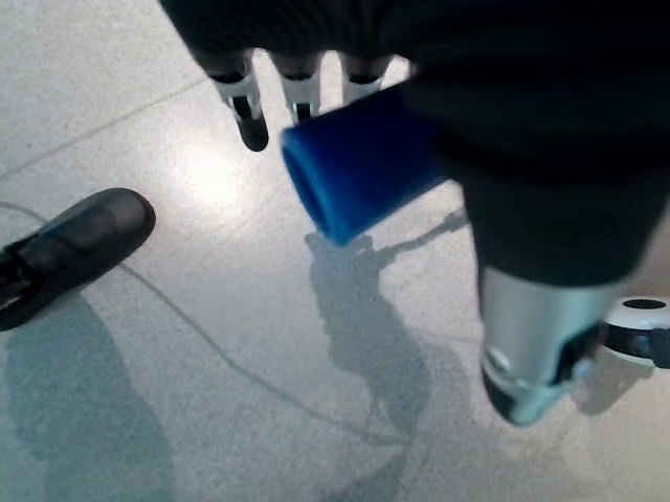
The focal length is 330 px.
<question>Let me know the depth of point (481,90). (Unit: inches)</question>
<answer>2.5</answer>
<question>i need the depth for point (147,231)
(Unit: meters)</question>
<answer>0.384</answer>
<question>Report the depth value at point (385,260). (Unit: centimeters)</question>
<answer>44.7</answer>
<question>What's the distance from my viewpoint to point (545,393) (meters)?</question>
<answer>0.115</answer>
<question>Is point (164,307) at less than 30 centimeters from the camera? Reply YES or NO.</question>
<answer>NO.</answer>
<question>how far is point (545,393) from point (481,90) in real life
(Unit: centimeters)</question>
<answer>10.5</answer>
